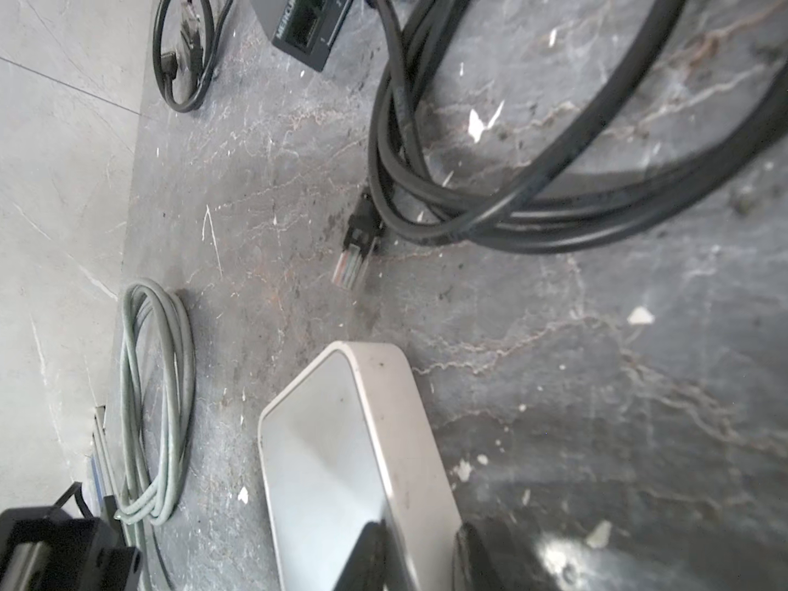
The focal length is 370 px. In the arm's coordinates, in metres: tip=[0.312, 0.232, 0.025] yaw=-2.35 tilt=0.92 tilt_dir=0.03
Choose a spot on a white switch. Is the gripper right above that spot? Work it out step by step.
White switch: pixel (337, 456)
Spot straight below the gripper: (417, 540)
Error right in the image ~ -0.023 m
Error up in the image ~ 0.018 m
Image right, in the arm's axes = (cos(yaw), sin(yaw)) = (cos(-2.35), sin(-2.35)) = (-0.703, -0.711)
Image up, in the arm's axes = (-sin(yaw), cos(yaw)) = (0.711, -0.703)
Move = error right * image right + error up * image up = -0.023 * (-0.703, -0.711) + 0.018 * (0.711, -0.703) = (0.029, 0.004) m
New position = tip + move = (0.312, 0.232) + (0.029, 0.004) = (0.341, 0.236) m
Distance to move = sqrt(0.029**2 + 0.004**2) = 0.029 m
Lined up (within 0.02 m)? 0.029 >= 0.02, so no
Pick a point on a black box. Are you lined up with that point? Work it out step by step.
Black box: pixel (318, 48)
Spot straight below the gripper: (417, 540)
Error right in the image ~ -0.066 m
Error up in the image ~ 0.174 m
Image right, in the arm's axes = (cos(yaw), sin(yaw)) = (cos(-2.35), sin(-2.35)) = (-0.703, -0.711)
Image up, in the arm's axes = (-sin(yaw), cos(yaw)) = (0.711, -0.703)
Move = error right * image right + error up * image up = -0.066 * (-0.703, -0.711) + 0.174 * (0.711, -0.703) = (0.170, -0.075) m
New position = tip + move = (0.312, 0.232) + (0.170, -0.075) = (0.482, 0.157) m
Distance to move = sqrt(0.170**2 + (-0.075)**2) = 0.186 m
Lined up (within 0.02 m)? 0.186 >= 0.02, so no
